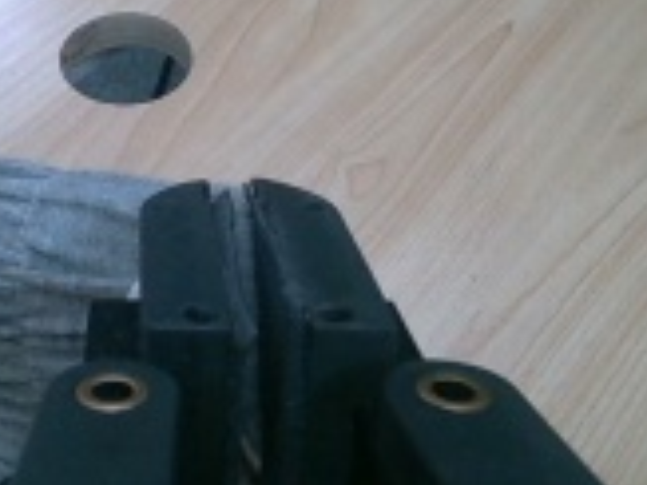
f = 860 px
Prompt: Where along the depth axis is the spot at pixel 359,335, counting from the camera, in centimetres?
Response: roughly 8 cm

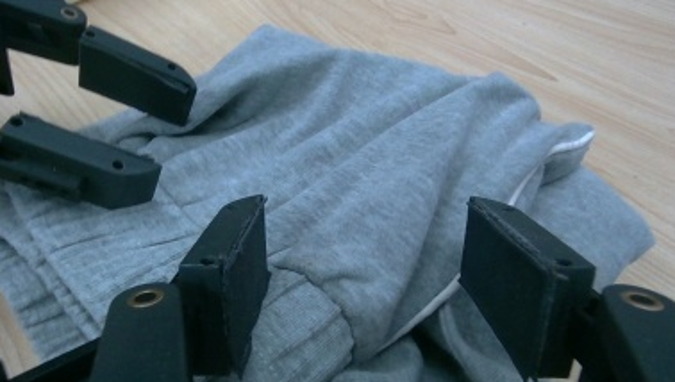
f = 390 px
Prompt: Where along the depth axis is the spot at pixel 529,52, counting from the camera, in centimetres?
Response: roughly 25 cm

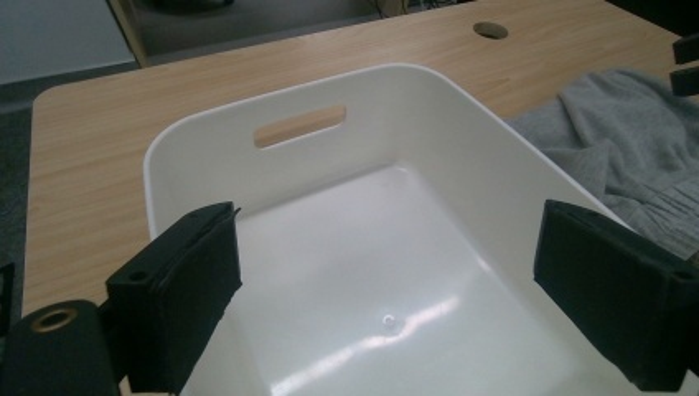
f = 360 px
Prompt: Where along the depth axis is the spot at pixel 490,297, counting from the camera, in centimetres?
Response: roughly 25 cm

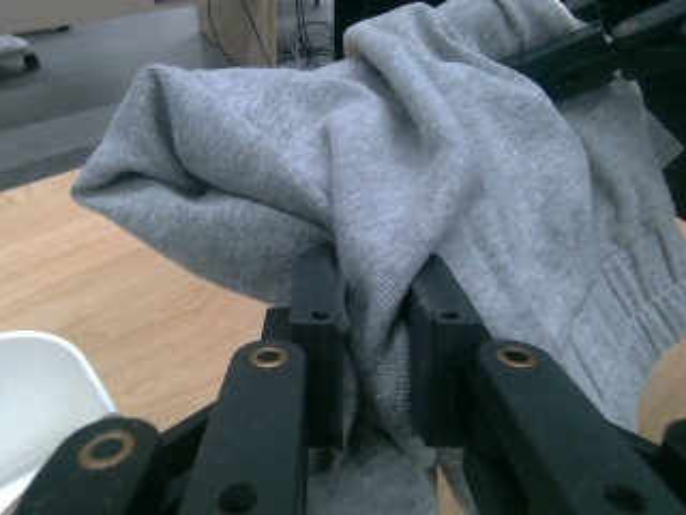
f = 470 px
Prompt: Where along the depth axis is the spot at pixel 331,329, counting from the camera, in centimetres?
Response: roughly 8 cm

